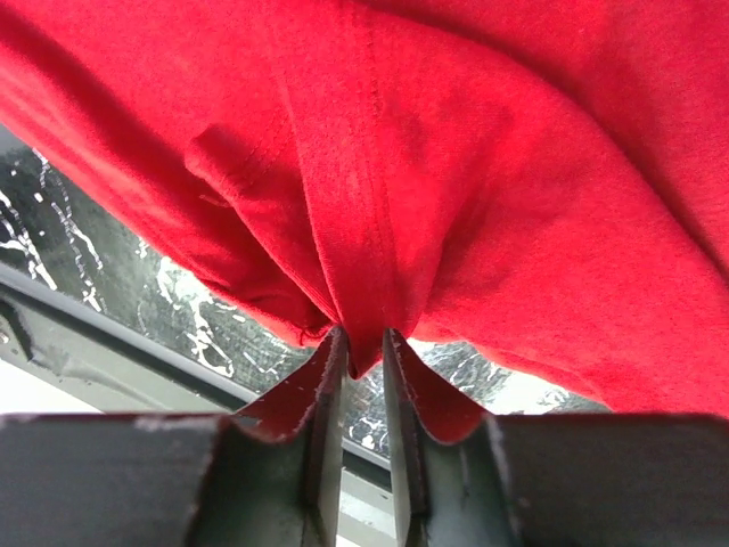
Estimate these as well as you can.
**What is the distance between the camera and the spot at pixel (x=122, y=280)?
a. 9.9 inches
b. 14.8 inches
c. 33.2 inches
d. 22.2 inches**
a

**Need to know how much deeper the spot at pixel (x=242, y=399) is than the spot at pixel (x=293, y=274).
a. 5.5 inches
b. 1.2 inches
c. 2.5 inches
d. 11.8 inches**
a

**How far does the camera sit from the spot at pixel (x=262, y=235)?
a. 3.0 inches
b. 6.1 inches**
b

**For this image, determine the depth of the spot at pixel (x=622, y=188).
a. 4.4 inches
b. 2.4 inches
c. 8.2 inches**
a

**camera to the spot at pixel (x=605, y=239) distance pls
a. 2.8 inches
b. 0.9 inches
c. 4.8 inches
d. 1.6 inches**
c

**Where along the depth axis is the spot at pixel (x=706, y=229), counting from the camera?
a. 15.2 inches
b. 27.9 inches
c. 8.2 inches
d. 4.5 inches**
d

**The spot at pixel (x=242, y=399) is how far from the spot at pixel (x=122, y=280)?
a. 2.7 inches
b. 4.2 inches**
b

